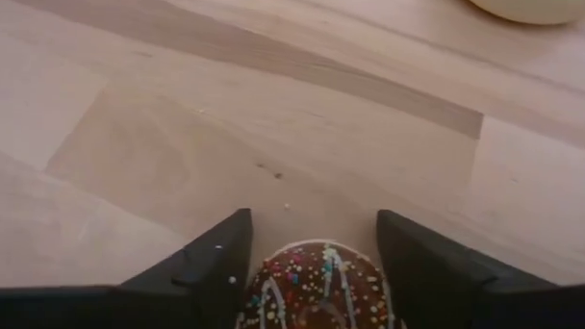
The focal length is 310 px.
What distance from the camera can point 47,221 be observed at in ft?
0.372

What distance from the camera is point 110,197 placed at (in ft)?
0.383

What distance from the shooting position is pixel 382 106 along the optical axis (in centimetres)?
13.1

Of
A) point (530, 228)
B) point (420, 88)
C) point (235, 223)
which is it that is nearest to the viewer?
point (235, 223)

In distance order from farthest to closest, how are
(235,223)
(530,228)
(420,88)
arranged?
(420,88)
(530,228)
(235,223)

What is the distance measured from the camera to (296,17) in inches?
5.78

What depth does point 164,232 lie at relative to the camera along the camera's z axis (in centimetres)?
11.2

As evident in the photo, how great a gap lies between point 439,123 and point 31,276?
0.531 ft

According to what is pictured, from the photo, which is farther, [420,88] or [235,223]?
[420,88]

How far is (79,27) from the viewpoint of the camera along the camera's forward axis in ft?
0.474

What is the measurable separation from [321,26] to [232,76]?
0.158 feet

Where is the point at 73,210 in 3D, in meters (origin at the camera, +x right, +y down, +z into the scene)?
(-0.082, 0.017, 0.115)

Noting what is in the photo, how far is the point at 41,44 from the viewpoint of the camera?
0.141 metres

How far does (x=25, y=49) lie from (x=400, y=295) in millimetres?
184

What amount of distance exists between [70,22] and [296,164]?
0.416 ft

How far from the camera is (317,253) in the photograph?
108mm

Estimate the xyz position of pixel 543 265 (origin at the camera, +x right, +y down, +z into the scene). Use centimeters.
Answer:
(8.7, 3.5, 10.9)

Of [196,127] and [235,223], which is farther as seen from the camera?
[196,127]

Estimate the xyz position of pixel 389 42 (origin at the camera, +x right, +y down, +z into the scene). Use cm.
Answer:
(4.3, -5.5, 14.2)

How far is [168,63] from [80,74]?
0.127ft

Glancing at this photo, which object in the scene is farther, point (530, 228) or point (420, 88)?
point (420, 88)

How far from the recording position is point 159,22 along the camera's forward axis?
0.146m

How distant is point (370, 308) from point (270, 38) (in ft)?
0.383
